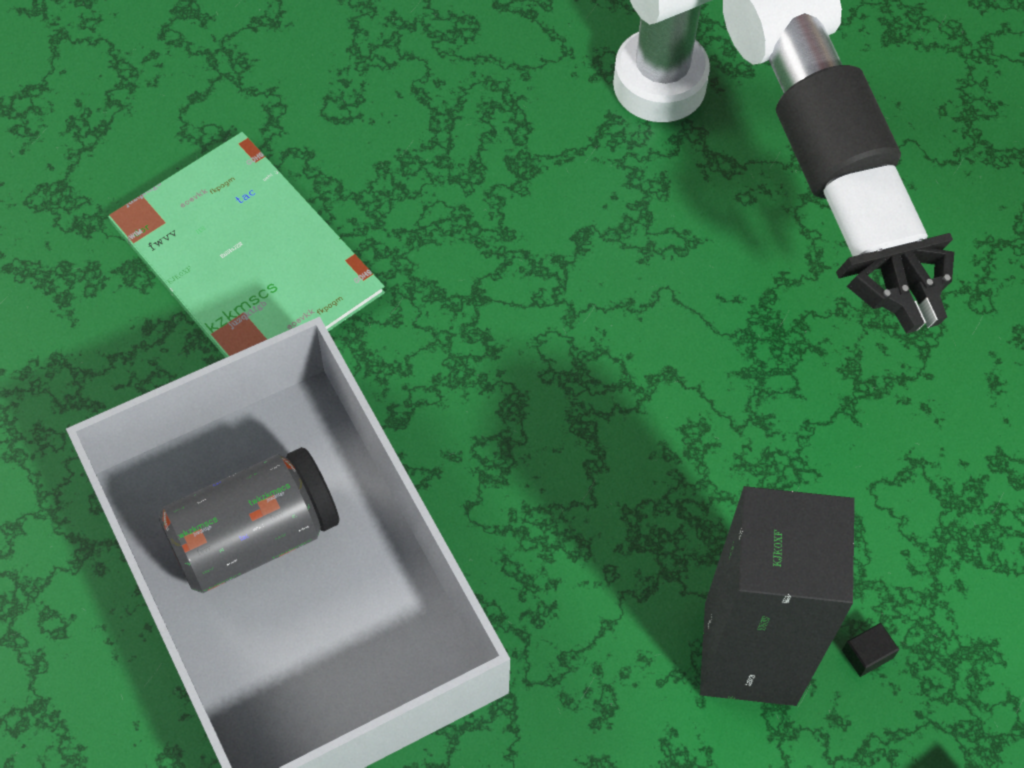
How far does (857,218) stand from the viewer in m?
1.196

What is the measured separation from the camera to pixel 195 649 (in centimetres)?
121.1

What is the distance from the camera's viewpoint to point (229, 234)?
1.367m

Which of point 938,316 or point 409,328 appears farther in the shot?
point 409,328

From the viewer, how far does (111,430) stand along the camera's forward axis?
1.234m

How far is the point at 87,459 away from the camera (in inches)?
47.26

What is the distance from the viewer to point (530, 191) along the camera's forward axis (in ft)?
4.606

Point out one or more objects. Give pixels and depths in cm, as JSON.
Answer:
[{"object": "book", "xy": [244, 249], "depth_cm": 136.1}, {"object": "box", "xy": [777, 594], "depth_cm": 102.0}]

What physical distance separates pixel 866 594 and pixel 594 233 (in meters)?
0.367

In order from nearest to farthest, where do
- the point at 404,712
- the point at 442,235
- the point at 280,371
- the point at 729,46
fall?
1. the point at 404,712
2. the point at 280,371
3. the point at 442,235
4. the point at 729,46

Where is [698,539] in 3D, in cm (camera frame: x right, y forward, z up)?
(13.9, 126.0, -11.6)

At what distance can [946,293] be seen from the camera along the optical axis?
53.70 inches

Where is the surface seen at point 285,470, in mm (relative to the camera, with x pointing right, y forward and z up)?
(-161, 1204, -62)

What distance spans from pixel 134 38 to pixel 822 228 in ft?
2.014

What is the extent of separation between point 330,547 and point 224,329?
0.664 ft

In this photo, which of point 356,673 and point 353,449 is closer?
point 356,673

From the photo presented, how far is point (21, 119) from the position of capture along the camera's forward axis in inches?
56.29

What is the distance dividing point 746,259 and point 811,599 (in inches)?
16.71
